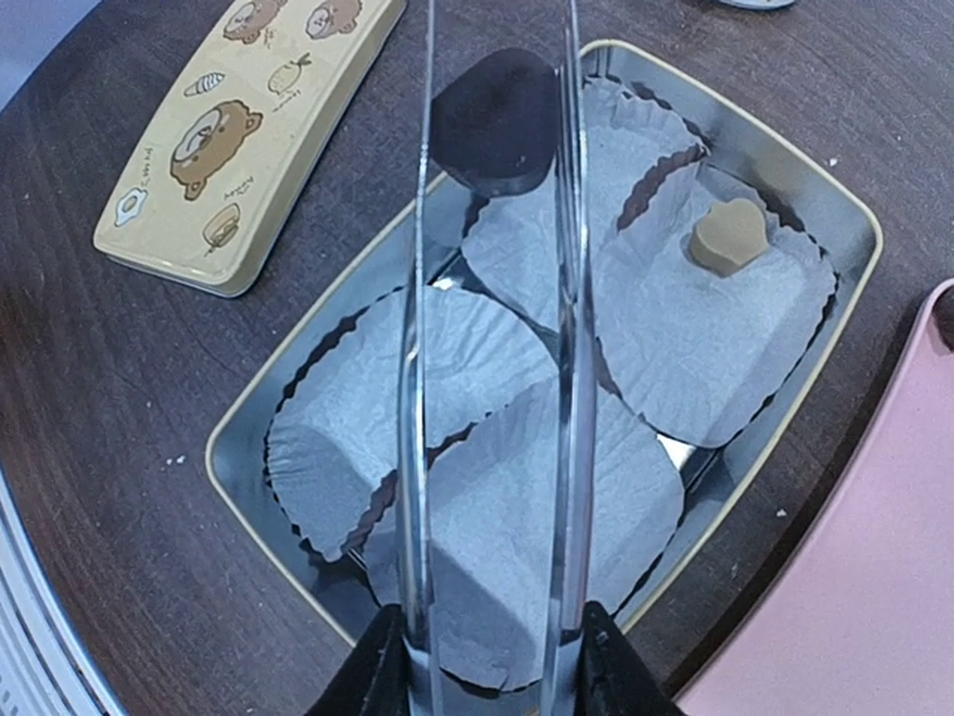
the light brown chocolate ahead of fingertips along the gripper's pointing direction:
95mm
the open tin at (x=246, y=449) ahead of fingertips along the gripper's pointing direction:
59mm
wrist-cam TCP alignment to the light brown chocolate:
Right by 81mm, up by 61mm
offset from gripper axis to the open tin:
Left by 77mm, up by 1mm
